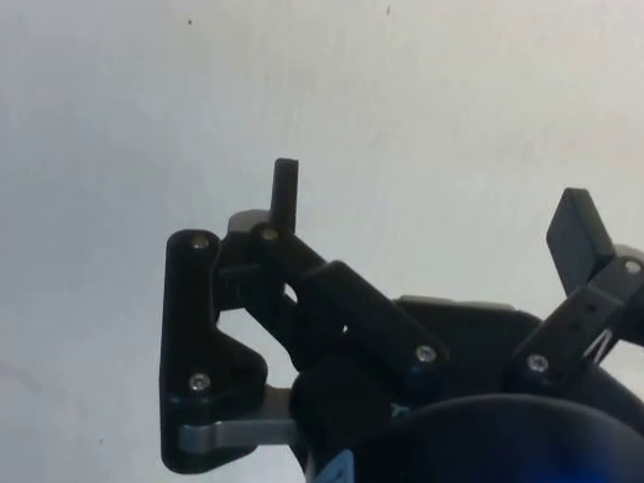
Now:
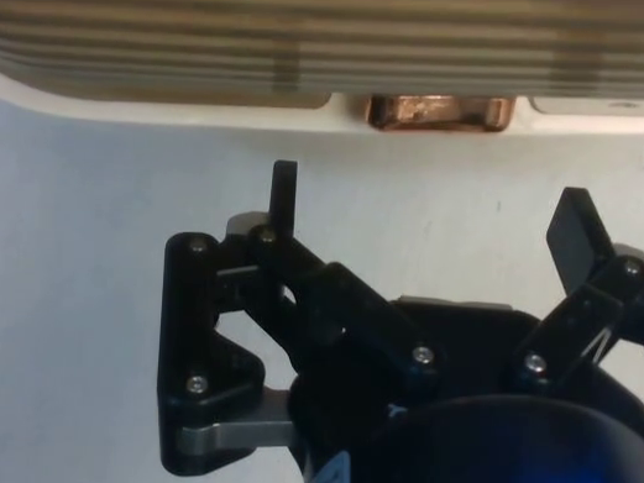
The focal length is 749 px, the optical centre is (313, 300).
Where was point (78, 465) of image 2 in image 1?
[111, 179]
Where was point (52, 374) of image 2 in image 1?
[77, 95]
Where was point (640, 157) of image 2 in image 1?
out of view
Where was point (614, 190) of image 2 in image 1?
out of view
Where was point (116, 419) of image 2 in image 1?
[139, 137]
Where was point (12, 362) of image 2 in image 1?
[41, 84]
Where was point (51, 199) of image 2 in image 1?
out of view
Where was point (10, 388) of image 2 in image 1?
[42, 109]
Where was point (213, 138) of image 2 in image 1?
out of view
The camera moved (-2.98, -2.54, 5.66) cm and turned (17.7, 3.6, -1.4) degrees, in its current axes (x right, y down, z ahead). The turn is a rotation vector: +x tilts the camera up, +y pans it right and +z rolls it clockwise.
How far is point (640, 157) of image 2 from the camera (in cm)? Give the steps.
Same point in image 1: out of view, so can't triangulate
Estimated depth ≈ 38.9 cm
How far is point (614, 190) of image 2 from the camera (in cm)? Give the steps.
Same point in image 1: out of view, so can't triangulate
Estimated depth ≈ 39.6 cm
